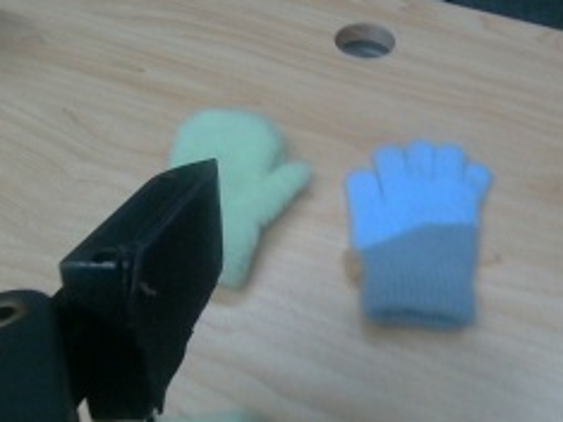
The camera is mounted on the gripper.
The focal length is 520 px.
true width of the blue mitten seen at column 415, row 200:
71 mm.
